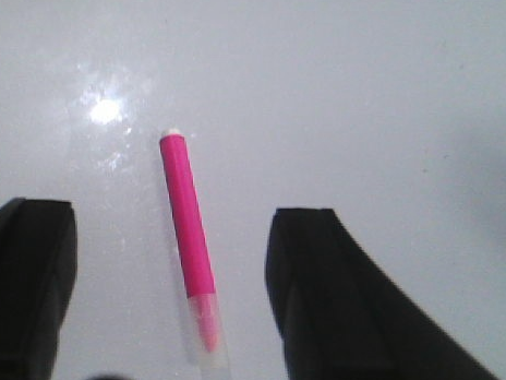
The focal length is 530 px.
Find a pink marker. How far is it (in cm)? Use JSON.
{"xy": [199, 277], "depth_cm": 28.0}
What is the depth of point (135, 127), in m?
0.336
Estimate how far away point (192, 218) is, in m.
0.294
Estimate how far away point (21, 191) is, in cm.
31.6
